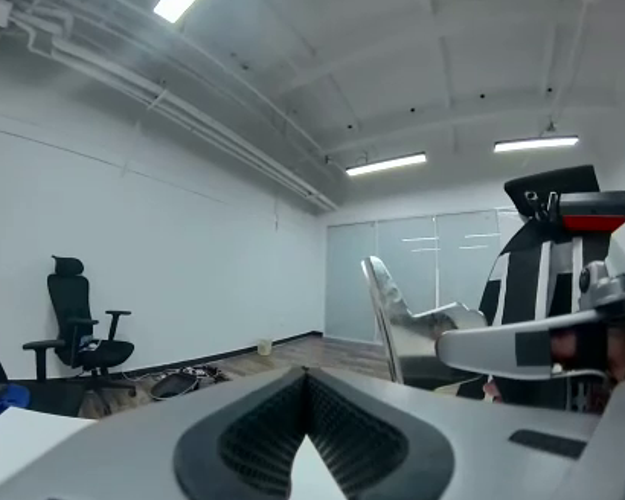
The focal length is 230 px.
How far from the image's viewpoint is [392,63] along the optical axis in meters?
2.434

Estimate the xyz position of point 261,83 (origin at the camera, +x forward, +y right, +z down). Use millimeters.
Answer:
(2752, -683, -2305)

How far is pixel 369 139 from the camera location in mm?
3624

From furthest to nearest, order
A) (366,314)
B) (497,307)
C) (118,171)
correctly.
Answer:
(366,314) → (118,171) → (497,307)

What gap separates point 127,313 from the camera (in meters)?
1.649

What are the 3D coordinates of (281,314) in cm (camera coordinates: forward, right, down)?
(387.9, -54.2, 112.7)

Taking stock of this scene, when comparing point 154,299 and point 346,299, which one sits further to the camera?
point 346,299

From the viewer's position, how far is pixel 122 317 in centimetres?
178.2

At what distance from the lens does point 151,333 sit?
2.023 m

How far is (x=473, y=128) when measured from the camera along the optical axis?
3.302m

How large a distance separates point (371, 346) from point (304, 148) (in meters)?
3.726

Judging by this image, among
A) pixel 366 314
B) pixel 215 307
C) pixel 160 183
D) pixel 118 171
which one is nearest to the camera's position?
pixel 118 171

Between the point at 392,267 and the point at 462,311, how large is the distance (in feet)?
13.955

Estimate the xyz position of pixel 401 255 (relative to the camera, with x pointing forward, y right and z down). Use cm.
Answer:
(413.1, 165.3, 9.2)

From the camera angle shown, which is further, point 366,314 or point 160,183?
point 366,314

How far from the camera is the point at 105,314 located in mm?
1643

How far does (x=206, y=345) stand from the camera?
102.08 inches

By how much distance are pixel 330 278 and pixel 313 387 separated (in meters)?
4.788

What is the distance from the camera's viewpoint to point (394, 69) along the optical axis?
253.2cm

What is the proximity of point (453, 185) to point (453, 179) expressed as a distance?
123 millimetres

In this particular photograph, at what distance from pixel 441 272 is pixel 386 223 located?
1373mm

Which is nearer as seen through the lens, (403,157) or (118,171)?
(118,171)

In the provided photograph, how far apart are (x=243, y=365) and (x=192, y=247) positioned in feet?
5.230
